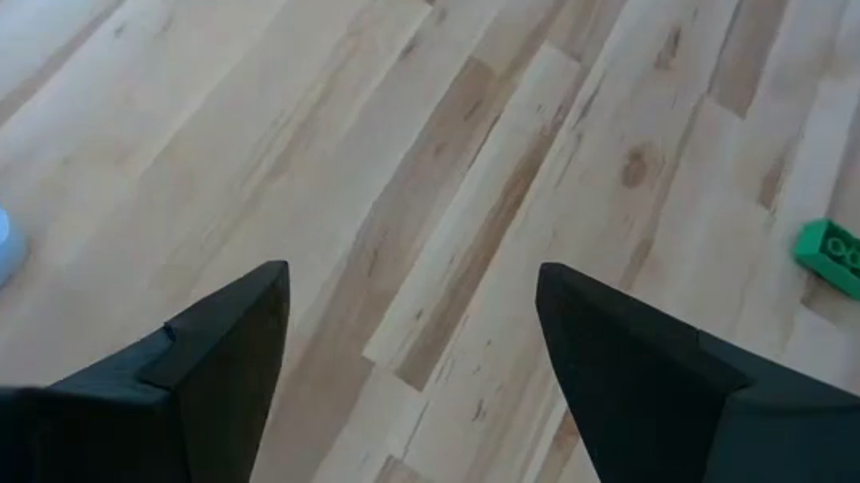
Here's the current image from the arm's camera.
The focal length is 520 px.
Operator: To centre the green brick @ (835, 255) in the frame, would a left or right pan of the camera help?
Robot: right
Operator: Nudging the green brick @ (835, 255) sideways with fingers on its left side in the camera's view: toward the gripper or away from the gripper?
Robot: away from the gripper
